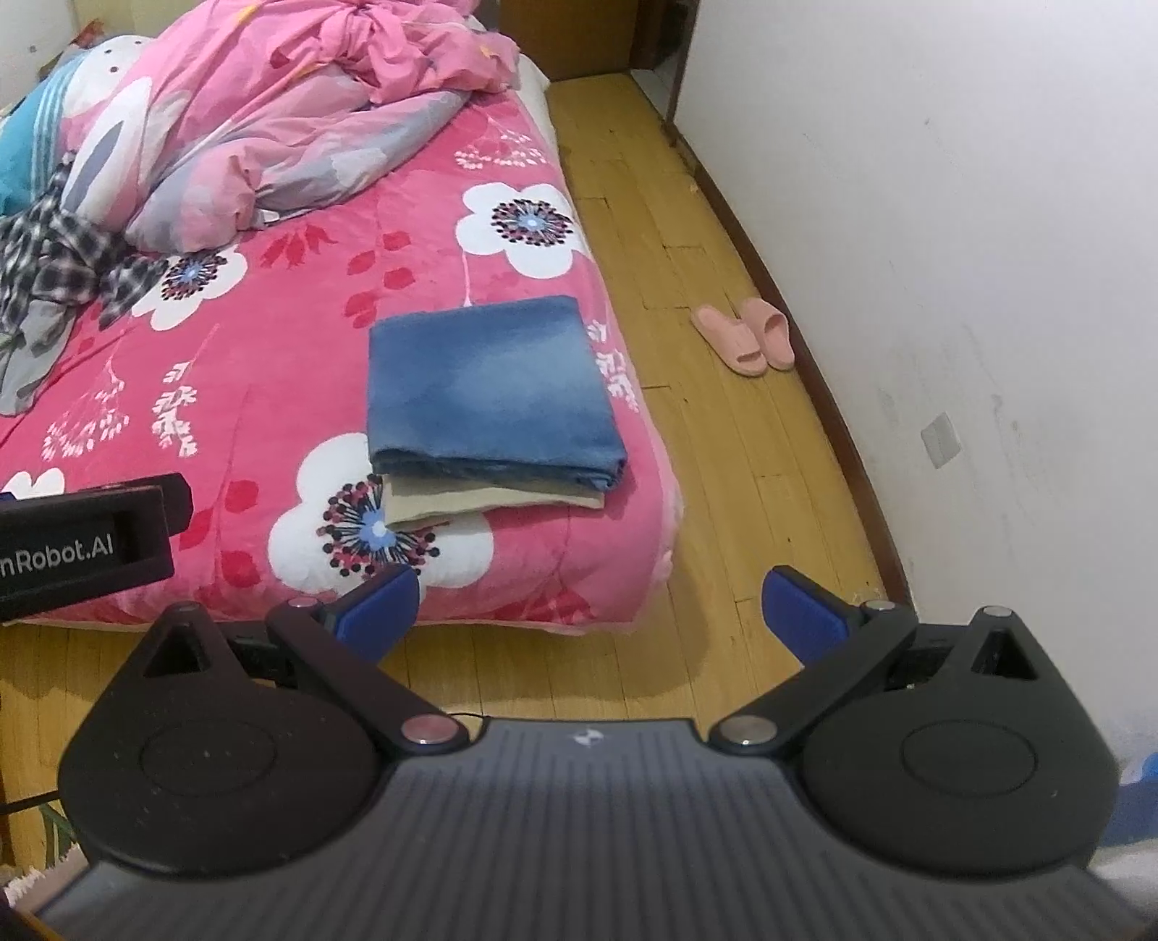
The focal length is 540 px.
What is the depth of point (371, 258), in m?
0.74
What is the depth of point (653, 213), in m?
1.65
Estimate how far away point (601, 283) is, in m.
0.76
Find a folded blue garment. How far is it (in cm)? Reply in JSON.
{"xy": [488, 386], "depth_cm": 51.0}
